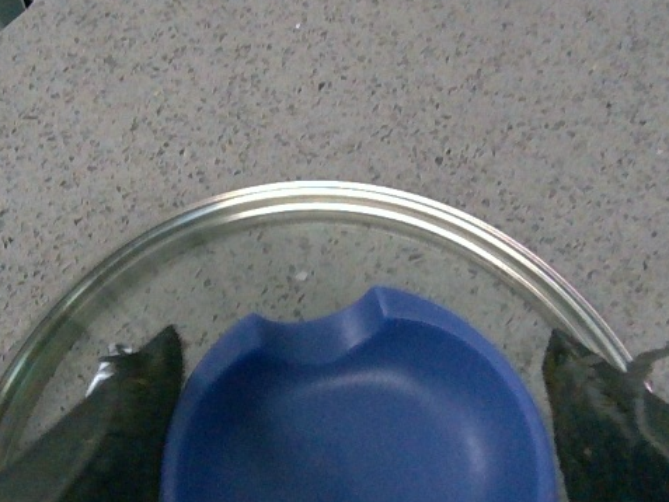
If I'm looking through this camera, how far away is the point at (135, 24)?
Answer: Maybe 20.8 centimetres.
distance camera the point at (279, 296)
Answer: It's about 15.3 centimetres away.
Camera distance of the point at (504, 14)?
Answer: That's 22.6 centimetres.
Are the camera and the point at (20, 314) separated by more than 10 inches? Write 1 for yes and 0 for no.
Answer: 0
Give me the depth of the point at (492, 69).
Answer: I'd say 20.8 centimetres.
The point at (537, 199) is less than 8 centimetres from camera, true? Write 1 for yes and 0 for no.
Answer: 0
